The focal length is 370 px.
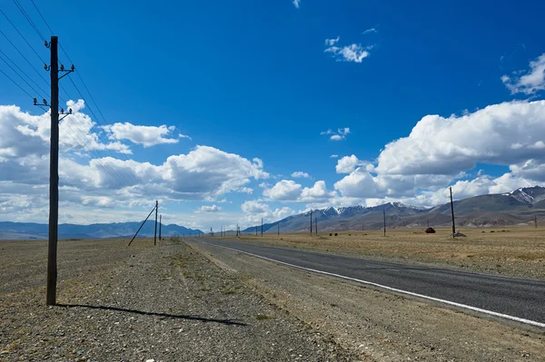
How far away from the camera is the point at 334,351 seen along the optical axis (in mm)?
6238

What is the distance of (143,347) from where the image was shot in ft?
21.6

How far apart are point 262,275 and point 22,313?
35.4 feet

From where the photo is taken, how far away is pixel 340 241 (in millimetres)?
70625

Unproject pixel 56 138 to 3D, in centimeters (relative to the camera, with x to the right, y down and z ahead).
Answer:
(-677, -134, 1166)

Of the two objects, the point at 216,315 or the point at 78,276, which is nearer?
the point at 216,315

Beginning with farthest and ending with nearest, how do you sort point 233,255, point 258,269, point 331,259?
point 233,255 > point 331,259 > point 258,269

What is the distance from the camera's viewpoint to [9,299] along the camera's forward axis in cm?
1213

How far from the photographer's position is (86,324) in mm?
8422

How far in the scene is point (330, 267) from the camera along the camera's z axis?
2131 centimetres

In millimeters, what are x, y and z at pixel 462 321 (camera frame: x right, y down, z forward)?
(4277, 3165, 8344)

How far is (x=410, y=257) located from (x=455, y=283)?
1508cm

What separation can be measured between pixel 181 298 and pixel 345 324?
18.2 ft

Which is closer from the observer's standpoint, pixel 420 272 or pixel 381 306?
pixel 381 306

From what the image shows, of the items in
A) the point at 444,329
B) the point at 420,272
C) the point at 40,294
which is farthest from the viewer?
the point at 420,272

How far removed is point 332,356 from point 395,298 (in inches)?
234

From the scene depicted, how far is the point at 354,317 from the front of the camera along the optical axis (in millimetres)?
8984

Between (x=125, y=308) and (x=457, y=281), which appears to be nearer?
(x=125, y=308)

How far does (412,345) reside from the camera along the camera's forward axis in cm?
669

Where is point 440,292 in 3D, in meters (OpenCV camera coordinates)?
(5.50, 3.66, 12.17)

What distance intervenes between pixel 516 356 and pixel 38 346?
27.1 feet

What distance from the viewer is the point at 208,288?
45.4 feet

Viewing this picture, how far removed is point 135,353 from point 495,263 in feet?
74.9
